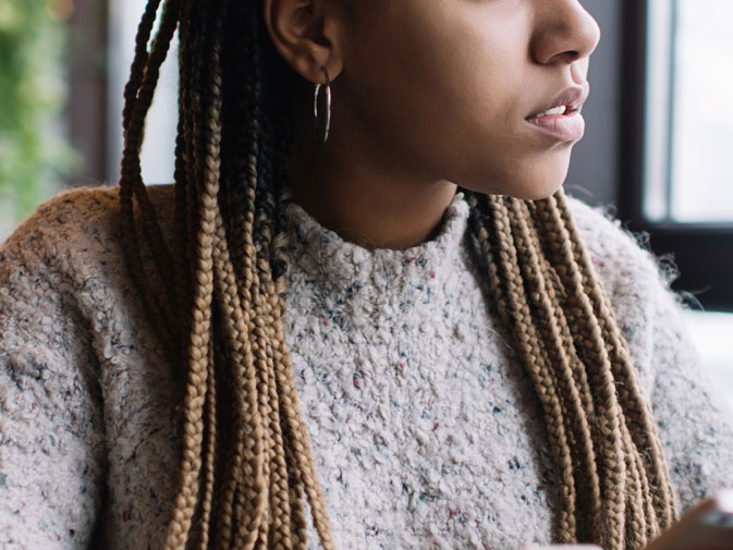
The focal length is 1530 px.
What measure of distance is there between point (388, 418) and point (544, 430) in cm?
13

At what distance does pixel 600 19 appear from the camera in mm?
2088

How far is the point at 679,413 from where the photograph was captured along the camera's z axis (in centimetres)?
122

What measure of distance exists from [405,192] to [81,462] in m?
0.32

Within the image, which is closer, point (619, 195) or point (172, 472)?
point (172, 472)

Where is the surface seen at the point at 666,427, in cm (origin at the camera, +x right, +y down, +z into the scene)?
(24, 12, 122)

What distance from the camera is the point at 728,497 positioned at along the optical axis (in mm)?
701

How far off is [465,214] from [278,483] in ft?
0.91

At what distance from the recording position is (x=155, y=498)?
1.09 metres

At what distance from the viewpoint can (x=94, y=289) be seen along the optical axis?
1.10m

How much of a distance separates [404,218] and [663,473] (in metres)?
0.28

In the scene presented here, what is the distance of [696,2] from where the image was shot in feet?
6.68

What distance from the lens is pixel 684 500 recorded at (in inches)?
47.5

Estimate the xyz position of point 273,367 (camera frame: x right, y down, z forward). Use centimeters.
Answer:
(-7, 7, 111)

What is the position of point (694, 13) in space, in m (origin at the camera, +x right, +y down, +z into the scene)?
(0.43, -0.35, 2.04)

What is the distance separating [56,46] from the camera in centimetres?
505

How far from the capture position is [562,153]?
108 cm

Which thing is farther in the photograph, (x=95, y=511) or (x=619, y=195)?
(x=619, y=195)

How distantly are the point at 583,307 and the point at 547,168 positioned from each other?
0.17 m

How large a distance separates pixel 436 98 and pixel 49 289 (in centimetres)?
31
